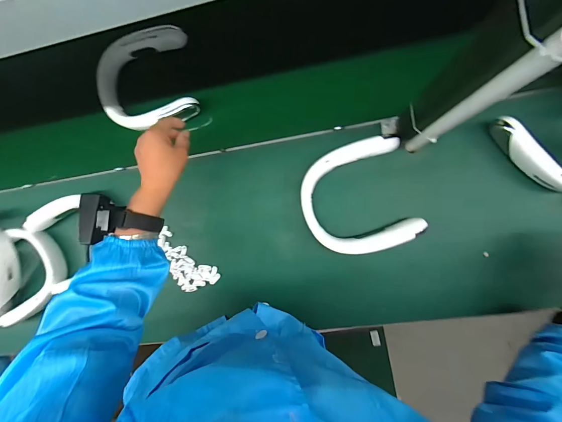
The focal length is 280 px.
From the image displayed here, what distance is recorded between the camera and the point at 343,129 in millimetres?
584

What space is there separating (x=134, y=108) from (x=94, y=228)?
0.372 m

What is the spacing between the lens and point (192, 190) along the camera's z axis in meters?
0.646

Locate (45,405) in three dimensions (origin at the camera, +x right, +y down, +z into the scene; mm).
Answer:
(-184, 152, 221)

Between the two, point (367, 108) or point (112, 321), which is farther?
point (367, 108)

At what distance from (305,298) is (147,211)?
1.364ft

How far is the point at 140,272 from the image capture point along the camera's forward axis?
0.384m

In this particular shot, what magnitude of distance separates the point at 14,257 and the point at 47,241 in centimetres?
7.4

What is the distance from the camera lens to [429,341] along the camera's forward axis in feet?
2.488

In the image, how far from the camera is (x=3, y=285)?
61.1 cm

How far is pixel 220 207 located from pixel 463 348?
26.80 inches

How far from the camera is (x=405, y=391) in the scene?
79.7 cm

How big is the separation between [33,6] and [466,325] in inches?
46.33

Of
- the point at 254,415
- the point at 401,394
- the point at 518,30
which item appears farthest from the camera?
the point at 401,394

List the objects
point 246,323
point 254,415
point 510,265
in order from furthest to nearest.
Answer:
point 510,265, point 246,323, point 254,415

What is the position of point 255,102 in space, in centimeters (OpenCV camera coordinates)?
(-6.1, -26.1, 68.2)

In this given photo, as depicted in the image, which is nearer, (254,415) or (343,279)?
(254,415)

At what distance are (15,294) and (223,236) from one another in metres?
0.497

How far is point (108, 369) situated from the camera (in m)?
0.288

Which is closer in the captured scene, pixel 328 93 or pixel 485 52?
pixel 485 52

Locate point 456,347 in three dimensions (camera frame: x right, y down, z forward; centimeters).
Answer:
(43.8, 34.0, 70.2)

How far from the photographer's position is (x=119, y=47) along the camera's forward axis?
1.914ft

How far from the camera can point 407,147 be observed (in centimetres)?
54.9
